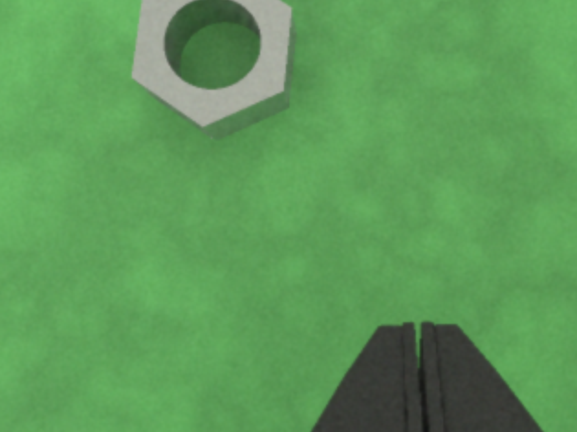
the nut @ x=198, y=11 depth (millimeters): 209
the point at x=447, y=235 camera range (millimeters): 211
the point at x=158, y=154 distance from viewpoint (millimeters): 219
depth reading for the point at x=108, y=255 (millimeters): 217
the point at x=123, y=431 depth (millimeters): 213
